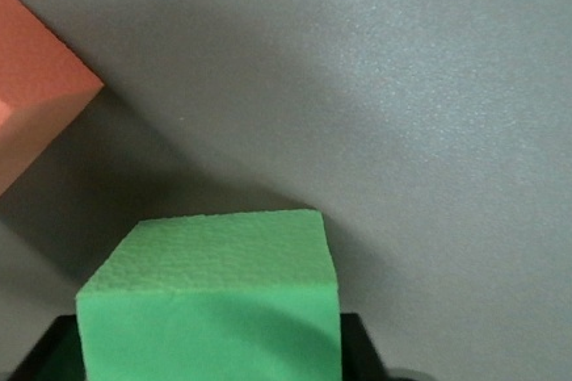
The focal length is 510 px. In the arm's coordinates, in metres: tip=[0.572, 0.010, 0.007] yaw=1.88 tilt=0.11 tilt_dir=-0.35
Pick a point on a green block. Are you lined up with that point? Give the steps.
Green block: at (207, 344)
Going straight down, the gripper lands at: (209, 327)
Offset right in the picture ≈ 0.005 m
Offset up in the picture ≈ 0.023 m (measured parallel to the ground, though from here the point appears below the landing spot)
Picture right, in the arm's axes = (cos(yaw), sin(yaw)) = (cos(1.88), sin(1.88)) = (-0.304, 0.953)
Picture up, in the arm's axes = (-sin(yaw), cos(yaw)) = (-0.953, -0.304)
Move = offset right × picture right + offset up × picture up = 0.005 × (-0.304, 0.953) + 0.023 × (-0.953, -0.304) = (-0.023, -0.002) m
New position = tip + move = (0.572, 0.010) + (-0.023, -0.002) = (0.549, 0.008) m
Length of the move = √((-0.023)² + (-0.002)²) = 0.023 m
Lined up (within 0.02 m)? 0.023 ≥ 0.02, so no
